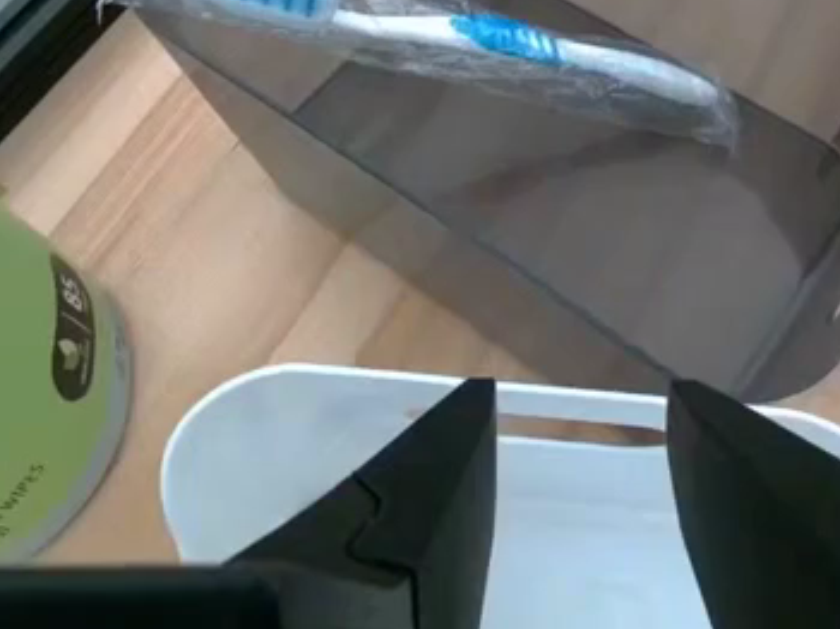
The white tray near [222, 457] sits 0.072 m from the gripper's fingertips.
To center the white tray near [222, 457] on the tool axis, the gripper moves 0.064 m to the left and 0.022 m down.
